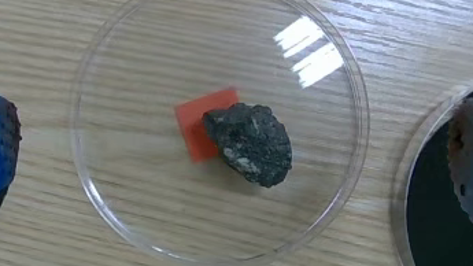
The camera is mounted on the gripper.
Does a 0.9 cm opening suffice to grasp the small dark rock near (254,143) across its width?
no
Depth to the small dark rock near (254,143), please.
16.2 cm from the camera.
